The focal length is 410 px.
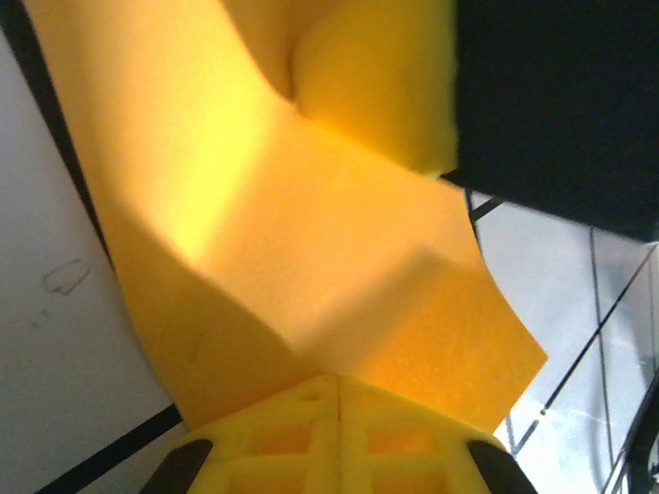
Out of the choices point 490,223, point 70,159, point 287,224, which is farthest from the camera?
point 490,223

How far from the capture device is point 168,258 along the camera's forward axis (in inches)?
2.80

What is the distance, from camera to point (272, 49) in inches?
3.17

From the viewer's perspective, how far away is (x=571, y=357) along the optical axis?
0.195 meters

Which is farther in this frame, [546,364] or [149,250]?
[546,364]

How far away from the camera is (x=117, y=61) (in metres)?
0.064

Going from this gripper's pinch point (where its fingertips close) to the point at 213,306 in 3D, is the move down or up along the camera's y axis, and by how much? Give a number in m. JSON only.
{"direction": "up", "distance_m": 0.023}

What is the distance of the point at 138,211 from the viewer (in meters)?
0.067

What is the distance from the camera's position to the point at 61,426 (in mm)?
62

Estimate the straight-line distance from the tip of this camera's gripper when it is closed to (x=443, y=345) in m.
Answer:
0.042

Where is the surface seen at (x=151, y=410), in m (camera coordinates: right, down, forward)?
(-0.031, 0.028, 0.071)

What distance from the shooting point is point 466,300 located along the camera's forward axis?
0.127 meters

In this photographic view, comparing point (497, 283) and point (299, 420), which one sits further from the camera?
point (497, 283)

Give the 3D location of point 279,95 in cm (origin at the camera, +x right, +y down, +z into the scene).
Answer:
(-1.0, -3.2, 8.3)

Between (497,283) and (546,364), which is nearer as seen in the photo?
(497,283)

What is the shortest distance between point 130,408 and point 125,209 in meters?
0.034

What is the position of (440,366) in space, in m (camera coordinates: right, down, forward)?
(0.033, 0.034, 0.119)

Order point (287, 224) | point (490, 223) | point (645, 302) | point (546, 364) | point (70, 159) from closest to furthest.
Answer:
point (70, 159) → point (287, 224) → point (490, 223) → point (546, 364) → point (645, 302)

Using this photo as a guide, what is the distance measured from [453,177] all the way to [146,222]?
51mm

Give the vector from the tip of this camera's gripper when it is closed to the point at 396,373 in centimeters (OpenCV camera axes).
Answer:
(1.7, -0.1, 1.5)

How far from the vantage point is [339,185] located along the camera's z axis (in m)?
0.095

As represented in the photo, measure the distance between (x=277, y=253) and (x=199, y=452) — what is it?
0.130ft

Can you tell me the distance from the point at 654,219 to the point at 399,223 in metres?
0.057

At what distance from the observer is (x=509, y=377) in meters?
0.138

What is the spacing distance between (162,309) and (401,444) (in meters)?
0.049

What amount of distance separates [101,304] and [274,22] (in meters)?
0.061

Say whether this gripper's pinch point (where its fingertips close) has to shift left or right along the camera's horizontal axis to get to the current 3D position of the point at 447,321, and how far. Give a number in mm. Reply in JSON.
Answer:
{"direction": "right", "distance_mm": 34}
